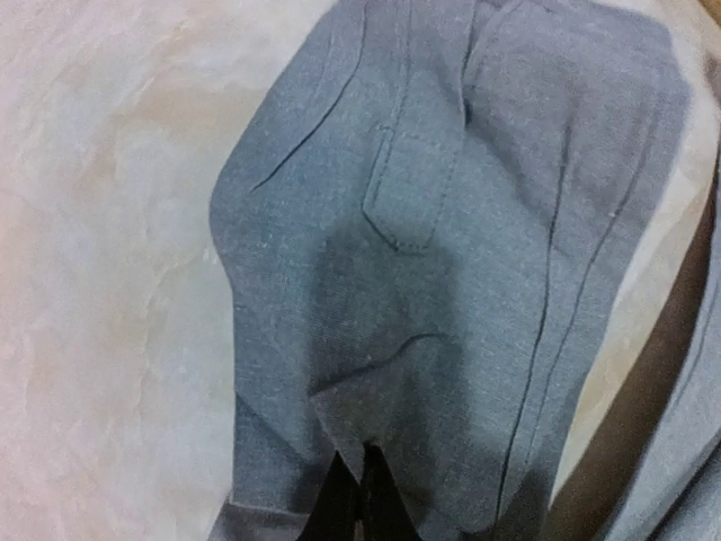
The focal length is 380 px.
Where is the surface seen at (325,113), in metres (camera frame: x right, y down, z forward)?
(-0.010, -0.047, 0.113)

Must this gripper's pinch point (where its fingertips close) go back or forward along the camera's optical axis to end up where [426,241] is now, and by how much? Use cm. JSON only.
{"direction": "forward", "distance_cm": 1.9}

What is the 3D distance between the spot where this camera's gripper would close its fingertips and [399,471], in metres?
0.020

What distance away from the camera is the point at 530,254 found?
0.365 feet

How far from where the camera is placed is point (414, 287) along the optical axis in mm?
111

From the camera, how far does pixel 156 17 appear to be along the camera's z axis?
0.116 m

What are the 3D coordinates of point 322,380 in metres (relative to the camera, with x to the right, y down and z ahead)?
(-0.010, 0.033, 0.106)

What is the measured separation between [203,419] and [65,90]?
0.139 m

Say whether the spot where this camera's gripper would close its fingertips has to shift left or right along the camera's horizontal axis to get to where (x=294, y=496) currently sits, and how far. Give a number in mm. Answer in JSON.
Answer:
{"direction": "left", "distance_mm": 20}

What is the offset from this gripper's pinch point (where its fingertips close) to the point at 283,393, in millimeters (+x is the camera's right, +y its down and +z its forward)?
(-22, -15, 14)

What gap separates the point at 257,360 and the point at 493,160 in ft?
0.310

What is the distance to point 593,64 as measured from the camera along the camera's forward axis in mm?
115

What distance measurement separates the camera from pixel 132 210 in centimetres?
11.1

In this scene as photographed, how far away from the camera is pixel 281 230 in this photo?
11.0 centimetres

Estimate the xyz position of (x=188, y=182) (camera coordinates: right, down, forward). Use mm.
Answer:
(-54, -26, 112)

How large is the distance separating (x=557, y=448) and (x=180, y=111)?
173mm

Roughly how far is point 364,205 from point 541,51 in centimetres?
8.8

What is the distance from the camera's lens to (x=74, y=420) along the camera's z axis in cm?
10.7

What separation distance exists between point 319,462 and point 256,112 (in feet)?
0.361

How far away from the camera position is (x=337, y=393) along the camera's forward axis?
0.105 m

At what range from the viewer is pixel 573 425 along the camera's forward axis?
0.362 ft

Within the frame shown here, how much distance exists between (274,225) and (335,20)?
76 millimetres
